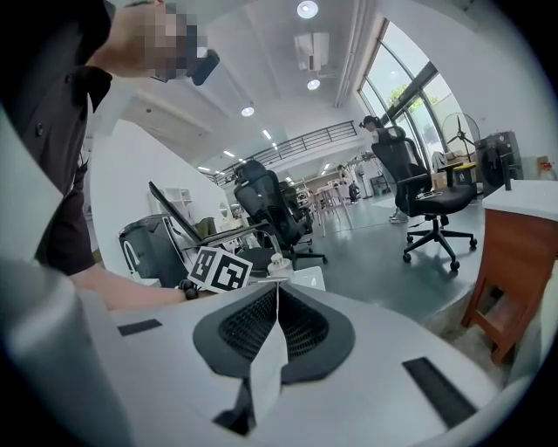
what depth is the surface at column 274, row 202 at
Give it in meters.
1.06
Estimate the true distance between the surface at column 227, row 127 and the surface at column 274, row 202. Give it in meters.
6.47
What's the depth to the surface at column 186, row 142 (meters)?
5.11
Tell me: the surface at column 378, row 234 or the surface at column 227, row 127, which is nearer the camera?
surface at column 378, row 234
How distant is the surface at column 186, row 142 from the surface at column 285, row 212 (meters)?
7.16
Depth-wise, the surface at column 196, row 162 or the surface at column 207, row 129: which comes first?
surface at column 207, row 129
